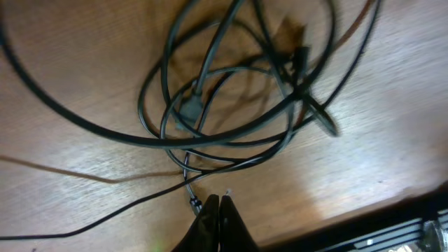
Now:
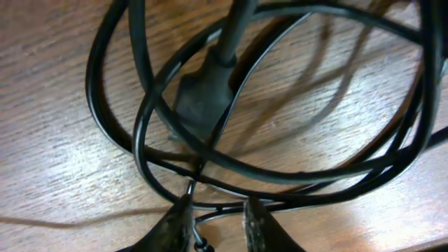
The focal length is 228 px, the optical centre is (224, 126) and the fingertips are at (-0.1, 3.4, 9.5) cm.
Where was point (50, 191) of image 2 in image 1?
[109, 159]
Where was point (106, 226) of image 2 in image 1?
[136, 184]
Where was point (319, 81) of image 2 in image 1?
[251, 99]
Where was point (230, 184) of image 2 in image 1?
[210, 154]
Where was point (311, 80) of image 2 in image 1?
[247, 98]
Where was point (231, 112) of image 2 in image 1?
[207, 114]
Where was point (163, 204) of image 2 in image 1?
[171, 170]
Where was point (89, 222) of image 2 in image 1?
[128, 180]
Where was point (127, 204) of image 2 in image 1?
[150, 169]
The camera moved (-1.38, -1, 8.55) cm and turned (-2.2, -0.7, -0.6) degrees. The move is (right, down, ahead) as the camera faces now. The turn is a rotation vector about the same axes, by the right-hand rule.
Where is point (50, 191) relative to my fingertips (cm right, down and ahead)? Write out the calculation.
In image 1: (109, 159)
Lens distortion: small
Corrected for the turn = (109, 159) rotated by (2.2, 0.7, 0.6) degrees = (113, 149)
Shift in x = 113 - 50 = 63 px
Pixels from centre = 113 - 224 = -111 px
Depth = (focal length * move right - pixels from centre * move ahead) / shift = (228 * (-1.38) - (-111) * 8.55) / 63 = (-314.64 - (-949.05)) / 63 = 634.41 / 63 = 10.1 cm
Right of the camera = (x - centre x) * depth / focal length = (50 - 224) * 10.1 / 228 = -7.7 cm
Down from the camera = (y - centre y) * depth / focal length = (191 - 126) * 10.1 / 228 = 2.9 cm
From the fingertips = (right, down, depth) - fingertips = (-7.7, 2.9, 10.1) - (-0.1, 3.4, 9.5) = (-7.6, -0.5, 0.6) cm
Between the fingers? no
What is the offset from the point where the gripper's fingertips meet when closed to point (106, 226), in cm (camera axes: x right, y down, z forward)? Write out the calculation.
In image 1: (136, 184)
Lens distortion: small
Corrected for the turn = (136, 184) rotated by (2.2, 0.7, 0.6) degrees = (139, 174)
Shift in y = 174 - 226 = -52 px
Pixels from centre = 174 - 126 = 48 px
Depth = (focal length * move down - pixels from centre * move ahead) / shift = (228 * (-1) - 48 * 8.55) / (-52) = (-228 - 410.4) / (-52) = -638.4 / (-52) = 12.3 cm
Right of the camera: about -6.5 cm
Down from the camera: about 5.5 cm
From the fingertips = (right, down, depth) - fingertips = (-6.5, 5.5, 12.3) - (-0.1, 3.4, 9.5) = (-6.4, 2.1, 2.8) cm
Between the fingers? no
